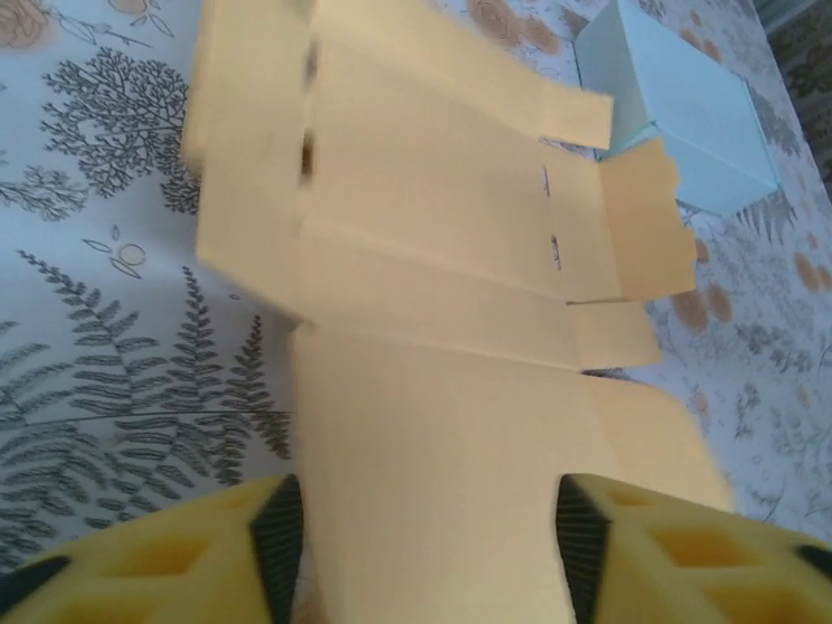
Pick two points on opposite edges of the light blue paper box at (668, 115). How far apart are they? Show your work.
True size ≈ 17.7 cm
Endpoints: (576, 52), (775, 189)
Size in pixels = √((775 - 576)² + (189 - 52)²) = 242 px
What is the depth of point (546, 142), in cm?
29.6
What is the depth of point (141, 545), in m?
0.069
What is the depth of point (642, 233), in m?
0.286
